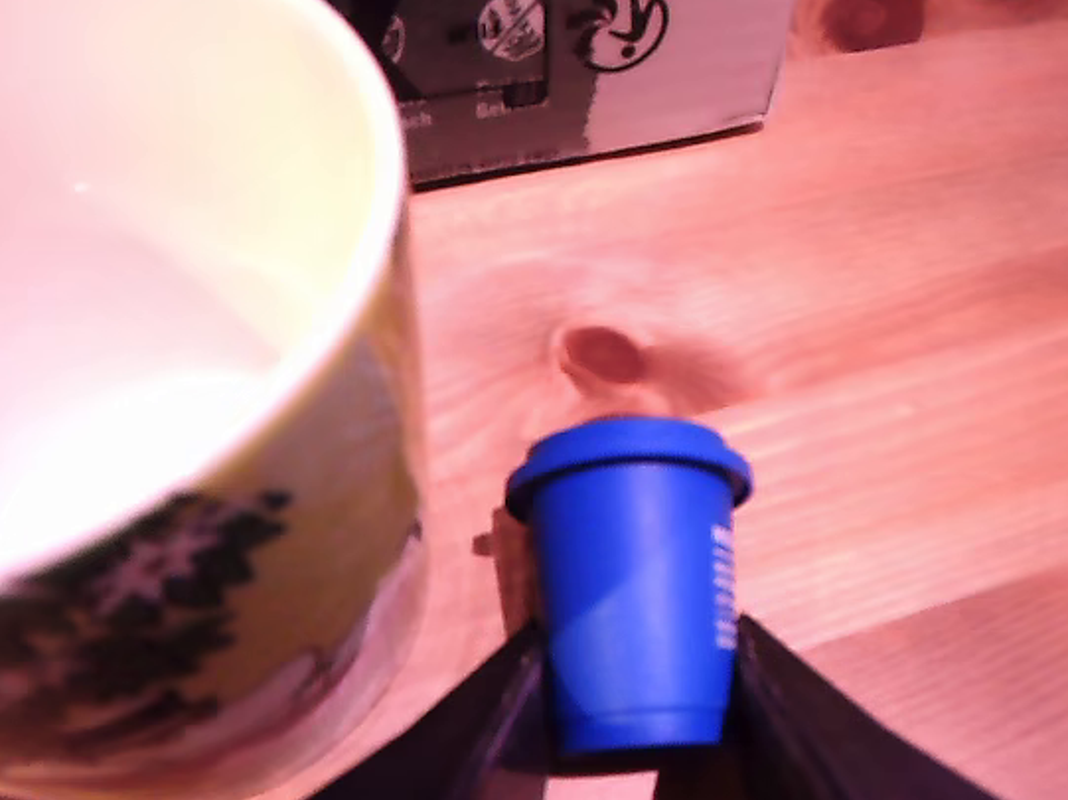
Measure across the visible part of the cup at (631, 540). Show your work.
True size ≈ 4.0 cm
Edges: (623, 417), (646, 748)
Apparent size = √((646 − 623)² + (748 − 417)²) = 332 px
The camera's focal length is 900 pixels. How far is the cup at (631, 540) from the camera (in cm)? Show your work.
Depth = focal length × true size / apparent size = 900 × 4.0 / 332 = 10.8 cm
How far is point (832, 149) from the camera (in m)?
0.207
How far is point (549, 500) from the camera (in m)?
0.117
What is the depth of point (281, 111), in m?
0.098
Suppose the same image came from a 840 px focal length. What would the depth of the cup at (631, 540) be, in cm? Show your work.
Depth = focal length × true size / apparent size = 840 × 4.0 / 332 = 10.1 cm
